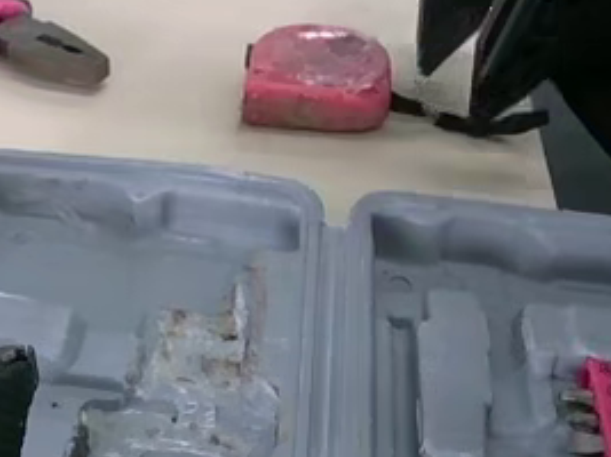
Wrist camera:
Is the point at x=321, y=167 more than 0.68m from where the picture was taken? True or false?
False.
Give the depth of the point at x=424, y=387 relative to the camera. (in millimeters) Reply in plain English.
The camera sees the point at x=424, y=387 at a depth of 240mm.
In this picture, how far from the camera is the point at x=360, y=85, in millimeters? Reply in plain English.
Measured from the camera, the point at x=360, y=85 is 358mm away.
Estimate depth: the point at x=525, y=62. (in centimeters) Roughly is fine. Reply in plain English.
The depth of the point at x=525, y=62 is 33cm.
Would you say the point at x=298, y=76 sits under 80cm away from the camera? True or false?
True.
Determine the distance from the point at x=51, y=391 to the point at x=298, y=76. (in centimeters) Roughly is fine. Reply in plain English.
The direct distance between the point at x=51, y=391 and the point at x=298, y=76 works out to 18cm.
